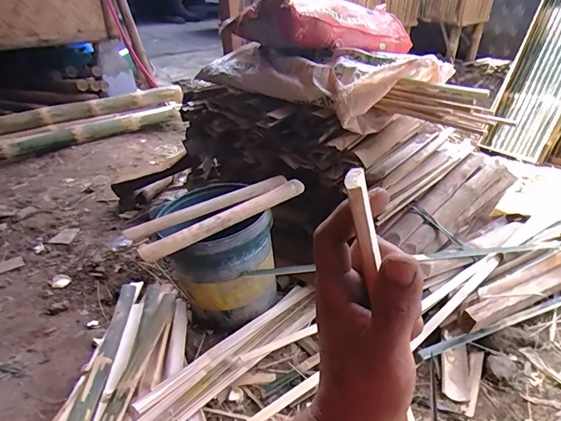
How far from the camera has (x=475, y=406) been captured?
0.913m

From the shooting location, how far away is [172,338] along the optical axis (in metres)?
1.029

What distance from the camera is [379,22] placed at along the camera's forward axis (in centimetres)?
156.7

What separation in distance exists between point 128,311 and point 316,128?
2.503 ft

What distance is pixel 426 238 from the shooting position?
1.191m

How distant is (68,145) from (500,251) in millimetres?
2326

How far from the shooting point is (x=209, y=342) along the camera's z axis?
1087 mm

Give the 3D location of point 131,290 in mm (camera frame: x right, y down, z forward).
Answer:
(-430, 230, 1153)

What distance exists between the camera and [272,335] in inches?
40.63

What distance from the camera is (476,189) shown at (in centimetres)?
137.1

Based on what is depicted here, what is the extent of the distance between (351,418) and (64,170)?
2230 millimetres

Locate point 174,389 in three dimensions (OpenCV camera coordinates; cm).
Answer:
(-23.0, 39.0, 87.4)

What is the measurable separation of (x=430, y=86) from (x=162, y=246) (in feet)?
3.131

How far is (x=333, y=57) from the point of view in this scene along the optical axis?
1388mm

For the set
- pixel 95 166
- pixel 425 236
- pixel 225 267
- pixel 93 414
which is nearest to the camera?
pixel 93 414

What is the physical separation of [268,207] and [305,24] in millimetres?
648

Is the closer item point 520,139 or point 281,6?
point 281,6

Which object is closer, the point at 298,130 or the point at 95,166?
the point at 298,130

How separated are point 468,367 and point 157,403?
745mm

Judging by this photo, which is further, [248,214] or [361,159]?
[361,159]

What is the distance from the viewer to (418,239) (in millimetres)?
1178

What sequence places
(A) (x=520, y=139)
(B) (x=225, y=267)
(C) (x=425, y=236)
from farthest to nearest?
(A) (x=520, y=139), (C) (x=425, y=236), (B) (x=225, y=267)

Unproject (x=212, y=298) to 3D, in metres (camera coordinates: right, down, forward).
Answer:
(-0.168, 0.217, 0.990)
